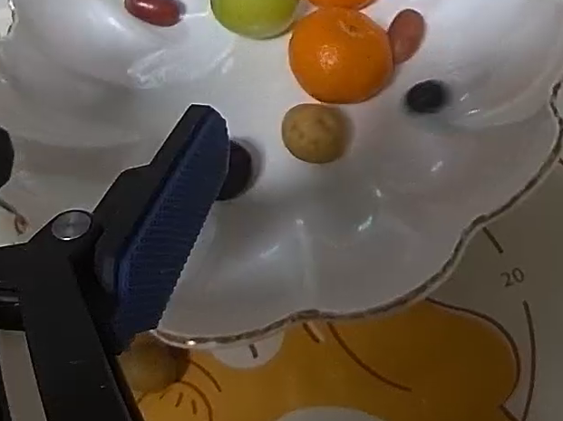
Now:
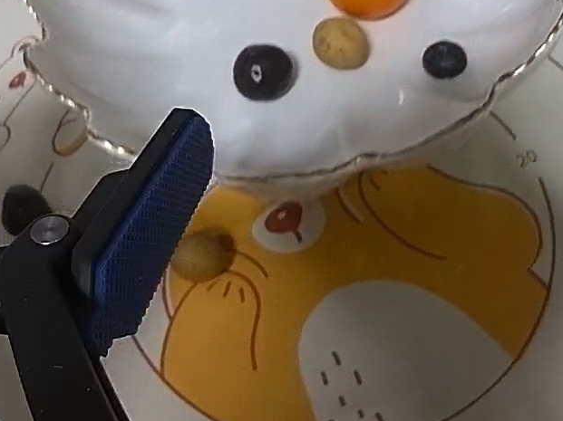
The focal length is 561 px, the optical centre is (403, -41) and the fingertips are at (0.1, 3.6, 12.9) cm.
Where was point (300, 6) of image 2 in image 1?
[268, 90]
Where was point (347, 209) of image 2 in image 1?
[307, 327]
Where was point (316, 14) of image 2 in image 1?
[286, 100]
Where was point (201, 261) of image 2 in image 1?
[149, 376]
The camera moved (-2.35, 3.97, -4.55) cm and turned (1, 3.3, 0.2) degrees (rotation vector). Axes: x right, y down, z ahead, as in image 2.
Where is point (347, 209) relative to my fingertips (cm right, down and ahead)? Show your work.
Match in image 1: (307, 327)
Lens distortion: too large to triangulate
Depth ≈ 22.6 cm
Right of the camera ≈ -2.4 cm
Down from the camera ≈ 10.9 cm
Offset = (right, down, depth) - fingertips = (-2.4, 10.9, 22.6) - (0.1, 3.6, 12.9) = (-2.5, 7.3, 9.7) cm
Between the fingers? no
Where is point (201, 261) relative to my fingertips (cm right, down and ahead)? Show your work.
Match in image 1: (149, 376)
Lens distortion: too large to triangulate
Depth ≈ 19.5 cm
Right of the camera ≈ -8.3 cm
Down from the camera ≈ 12.4 cm
Offset = (right, down, depth) - fingertips = (-8.3, 12.4, 19.5) - (0.1, 3.6, 12.9) = (-8.4, 8.8, 6.6) cm
Between the fingers? no
